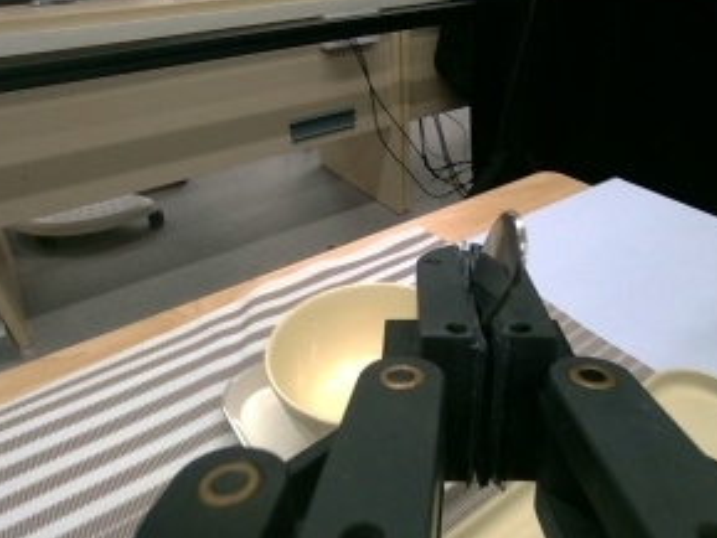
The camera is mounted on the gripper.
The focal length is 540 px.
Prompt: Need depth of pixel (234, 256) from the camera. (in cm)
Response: About 170.4 centimeters.

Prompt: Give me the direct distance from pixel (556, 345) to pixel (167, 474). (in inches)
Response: About 12.2 inches.

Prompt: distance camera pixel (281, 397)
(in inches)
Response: About 11.0 inches.

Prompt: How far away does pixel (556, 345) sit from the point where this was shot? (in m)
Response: About 0.076 meters.

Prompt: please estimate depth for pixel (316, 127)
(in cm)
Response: About 158.3 centimeters.

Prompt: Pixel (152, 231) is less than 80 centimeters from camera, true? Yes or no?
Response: No.

